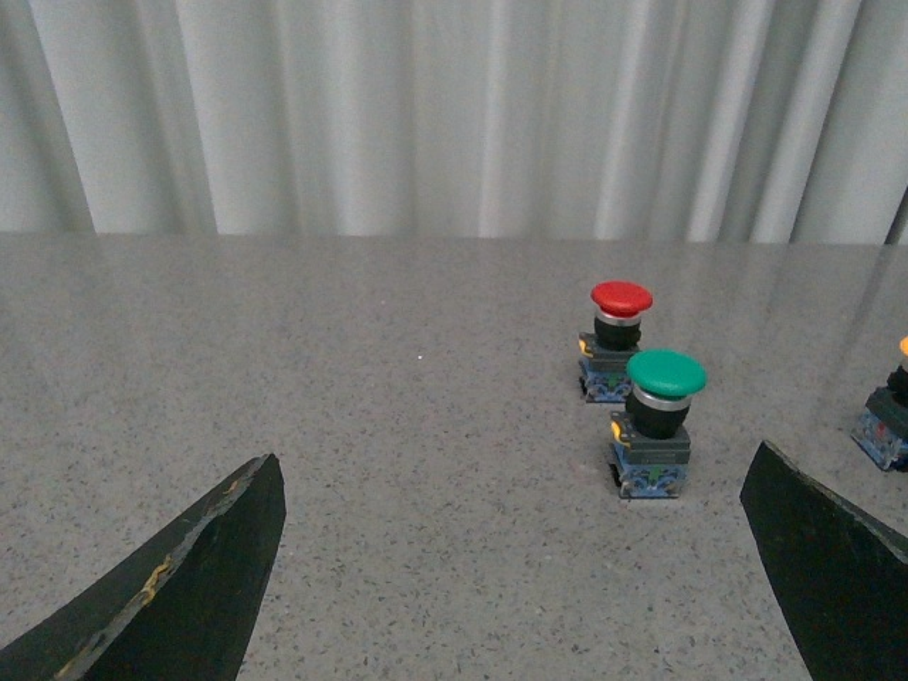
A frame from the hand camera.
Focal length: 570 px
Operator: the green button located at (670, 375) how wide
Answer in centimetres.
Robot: 3.6 cm.
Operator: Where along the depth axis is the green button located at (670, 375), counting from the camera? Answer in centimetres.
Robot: 27.5 cm.
